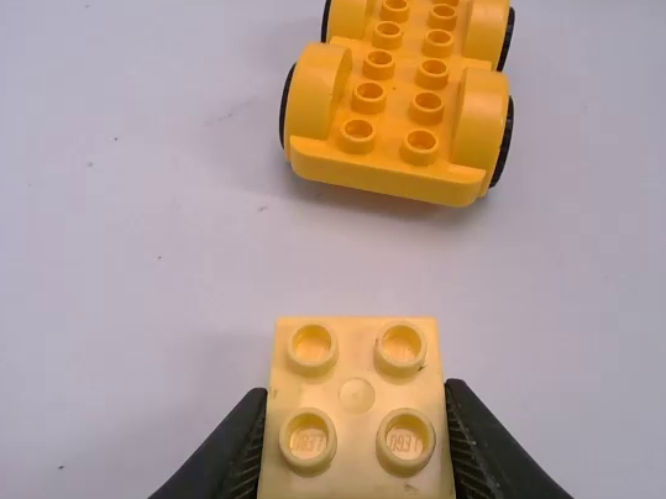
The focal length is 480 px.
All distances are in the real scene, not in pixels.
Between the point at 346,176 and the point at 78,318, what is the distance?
7.4cm

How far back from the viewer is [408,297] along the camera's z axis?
0.123 metres

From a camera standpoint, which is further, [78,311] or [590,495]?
[78,311]

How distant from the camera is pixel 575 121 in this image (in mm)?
164

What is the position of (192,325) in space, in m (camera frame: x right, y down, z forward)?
(-0.034, 0.018, 0.117)

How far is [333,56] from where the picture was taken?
12.6 centimetres

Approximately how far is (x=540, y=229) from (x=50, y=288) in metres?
0.132

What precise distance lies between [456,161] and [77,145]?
11.4cm

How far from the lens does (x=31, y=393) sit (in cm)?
10.7

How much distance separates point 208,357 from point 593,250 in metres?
0.107

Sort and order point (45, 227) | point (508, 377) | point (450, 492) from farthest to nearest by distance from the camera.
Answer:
point (45, 227)
point (508, 377)
point (450, 492)

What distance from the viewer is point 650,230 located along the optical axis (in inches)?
5.42

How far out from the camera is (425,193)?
0.124 metres

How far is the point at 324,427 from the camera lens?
0.272 ft

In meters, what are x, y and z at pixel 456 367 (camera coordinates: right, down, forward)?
(0.029, 0.028, 0.113)

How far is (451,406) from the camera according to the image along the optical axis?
0.270 ft

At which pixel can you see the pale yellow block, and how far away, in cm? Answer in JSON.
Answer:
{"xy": [357, 423], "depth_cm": 8.5}

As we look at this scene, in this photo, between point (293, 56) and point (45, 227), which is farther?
point (293, 56)
